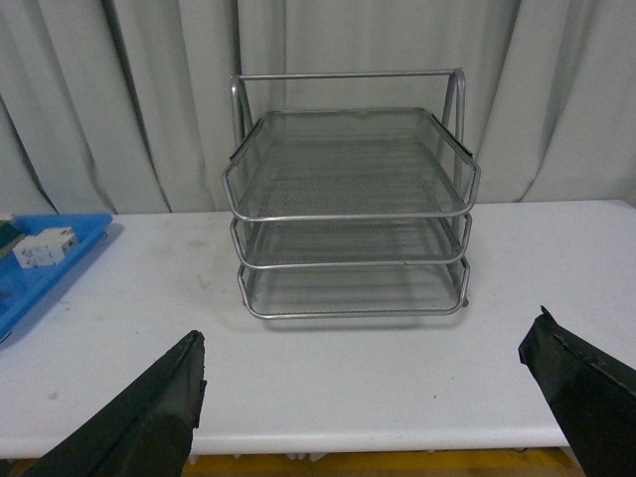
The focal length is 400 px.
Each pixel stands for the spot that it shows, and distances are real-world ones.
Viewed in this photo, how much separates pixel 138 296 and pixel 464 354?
433 millimetres

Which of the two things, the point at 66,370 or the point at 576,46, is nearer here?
the point at 66,370

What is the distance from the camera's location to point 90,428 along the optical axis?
2.65 inches

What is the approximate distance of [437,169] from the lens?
54.2 cm

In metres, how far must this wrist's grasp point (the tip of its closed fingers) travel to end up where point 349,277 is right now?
0.476

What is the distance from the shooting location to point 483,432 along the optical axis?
1.183ft

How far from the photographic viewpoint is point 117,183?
731mm

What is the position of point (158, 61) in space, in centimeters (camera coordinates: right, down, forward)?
(-24.8, -28.3, 60.9)

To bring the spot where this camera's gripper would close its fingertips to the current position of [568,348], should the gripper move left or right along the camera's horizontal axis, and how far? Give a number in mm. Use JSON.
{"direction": "right", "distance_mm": 46}

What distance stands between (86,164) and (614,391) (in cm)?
81.2

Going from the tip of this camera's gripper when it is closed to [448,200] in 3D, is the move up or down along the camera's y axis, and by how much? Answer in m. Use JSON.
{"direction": "up", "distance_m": 0.071}

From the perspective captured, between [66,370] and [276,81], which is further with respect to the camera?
[276,81]

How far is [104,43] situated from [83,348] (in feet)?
1.484

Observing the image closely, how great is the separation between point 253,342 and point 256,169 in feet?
0.797

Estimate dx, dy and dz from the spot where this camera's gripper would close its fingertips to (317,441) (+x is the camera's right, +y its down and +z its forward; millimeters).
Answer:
(-9, 160, 262)

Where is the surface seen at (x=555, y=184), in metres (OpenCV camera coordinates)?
(0.433, -0.108, 0.719)

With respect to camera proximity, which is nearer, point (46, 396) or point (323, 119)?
point (46, 396)

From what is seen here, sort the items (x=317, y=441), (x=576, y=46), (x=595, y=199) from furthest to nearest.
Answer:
(x=595, y=199), (x=576, y=46), (x=317, y=441)

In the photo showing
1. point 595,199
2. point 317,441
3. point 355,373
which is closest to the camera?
point 317,441

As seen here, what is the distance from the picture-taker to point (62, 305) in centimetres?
54.2

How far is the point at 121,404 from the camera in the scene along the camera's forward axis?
7.2 cm

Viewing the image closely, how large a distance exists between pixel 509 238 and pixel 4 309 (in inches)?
29.80

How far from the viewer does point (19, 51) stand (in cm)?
59.9

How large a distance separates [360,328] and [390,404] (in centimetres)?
11.1

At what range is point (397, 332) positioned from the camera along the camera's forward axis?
47.6 centimetres

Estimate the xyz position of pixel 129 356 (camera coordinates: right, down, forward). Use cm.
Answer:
(-22.0, 13.2, 45.8)

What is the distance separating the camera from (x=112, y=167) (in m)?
0.710
